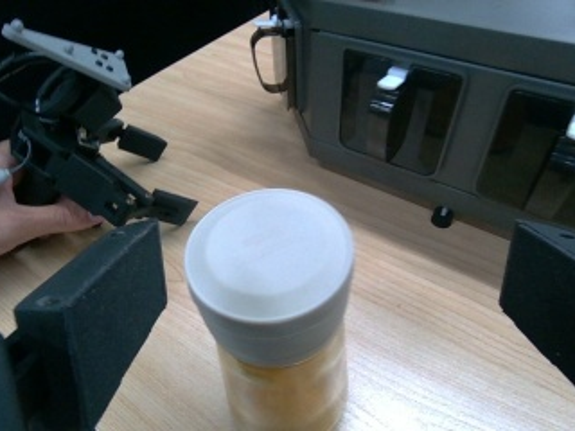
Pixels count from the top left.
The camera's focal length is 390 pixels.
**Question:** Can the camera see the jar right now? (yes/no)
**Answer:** yes

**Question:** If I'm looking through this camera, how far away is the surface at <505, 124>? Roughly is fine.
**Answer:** 22cm

